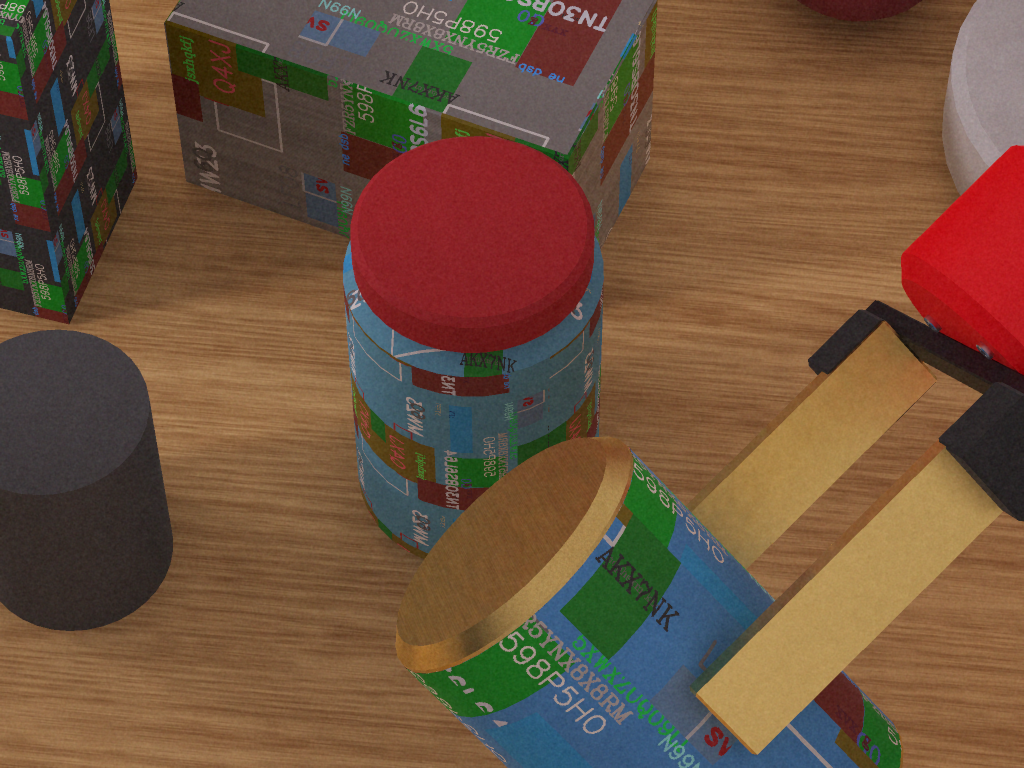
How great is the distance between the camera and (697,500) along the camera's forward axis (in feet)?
2.610

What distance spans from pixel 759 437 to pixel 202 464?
0.212m

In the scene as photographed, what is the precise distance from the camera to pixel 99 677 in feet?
2.947

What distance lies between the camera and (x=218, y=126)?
0.971 metres

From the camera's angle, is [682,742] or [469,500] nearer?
[682,742]

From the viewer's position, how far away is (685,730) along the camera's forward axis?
724 millimetres

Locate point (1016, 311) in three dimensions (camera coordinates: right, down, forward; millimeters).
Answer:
(117, -17, 732)

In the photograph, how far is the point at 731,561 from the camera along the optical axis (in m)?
0.747

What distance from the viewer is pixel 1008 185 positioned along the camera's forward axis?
74.7 cm

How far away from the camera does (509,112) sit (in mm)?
920

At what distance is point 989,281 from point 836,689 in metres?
0.104

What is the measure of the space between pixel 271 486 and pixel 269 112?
0.114 m

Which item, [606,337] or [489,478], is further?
[606,337]

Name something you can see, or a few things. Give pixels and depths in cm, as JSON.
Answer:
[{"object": "jar", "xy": [467, 326], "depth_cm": 82.0}]

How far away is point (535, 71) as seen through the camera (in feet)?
3.047

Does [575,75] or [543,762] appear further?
[575,75]

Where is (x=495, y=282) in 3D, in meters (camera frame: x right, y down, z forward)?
(-0.004, -0.027, 0.827)

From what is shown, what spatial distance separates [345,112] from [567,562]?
0.869 ft
